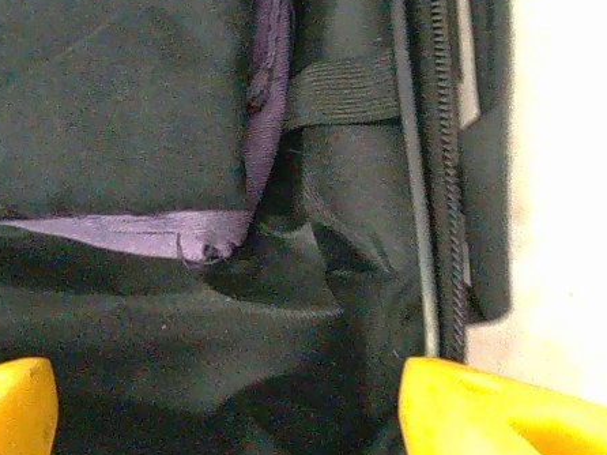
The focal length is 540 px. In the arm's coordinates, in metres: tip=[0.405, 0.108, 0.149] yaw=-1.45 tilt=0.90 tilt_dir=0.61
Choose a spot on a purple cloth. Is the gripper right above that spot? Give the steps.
Purple cloth: at (264, 55)
Where the gripper would land: (334, 376)
Error right in the image ~ -0.027 m
Error up in the image ~ 0.112 m
Image right, in the arm's axes = (cos(yaw), sin(yaw)) = (cos(-1.45), sin(-1.45)) = (0.121, -0.993)
Image up, in the arm's axes = (-sin(yaw), cos(yaw)) = (0.993, 0.121)
Move = error right * image right + error up * image up = -0.027 * (0.121, -0.993) + 0.112 * (0.993, 0.121) = (0.108, 0.040) m
Target = tip + move = (0.405, 0.108) + (0.108, 0.040) = (0.513, 0.148) m
Distance to move = sqrt(0.108**2 + 0.040**2) = 0.115 m
Lined up (within 0.02 m)? 0.115 >= 0.02, so no
